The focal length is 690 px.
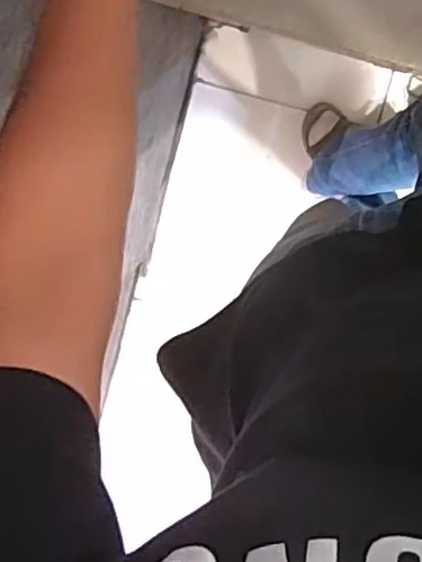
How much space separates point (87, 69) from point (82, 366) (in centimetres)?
16.8

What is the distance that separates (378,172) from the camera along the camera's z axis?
103.6 cm

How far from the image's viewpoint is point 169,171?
1460mm

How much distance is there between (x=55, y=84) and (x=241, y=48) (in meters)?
1.037

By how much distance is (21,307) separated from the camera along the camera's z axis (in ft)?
1.156

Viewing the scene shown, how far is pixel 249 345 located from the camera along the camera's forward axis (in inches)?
21.33

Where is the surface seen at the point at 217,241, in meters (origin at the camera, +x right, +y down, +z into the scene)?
(0.017, -0.092, 1.506)

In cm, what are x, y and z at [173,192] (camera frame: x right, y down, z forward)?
(-7.7, -19.4, 148.7)

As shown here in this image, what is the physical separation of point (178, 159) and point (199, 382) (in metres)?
0.947

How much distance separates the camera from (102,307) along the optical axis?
0.385m

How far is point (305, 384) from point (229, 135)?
108.2cm

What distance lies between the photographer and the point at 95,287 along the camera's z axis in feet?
1.250

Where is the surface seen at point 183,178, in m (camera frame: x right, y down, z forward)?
(-0.056, -0.225, 1.479)

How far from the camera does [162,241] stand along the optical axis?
1527 mm

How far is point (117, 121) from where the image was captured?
404 mm

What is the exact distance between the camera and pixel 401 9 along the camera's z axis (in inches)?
19.40
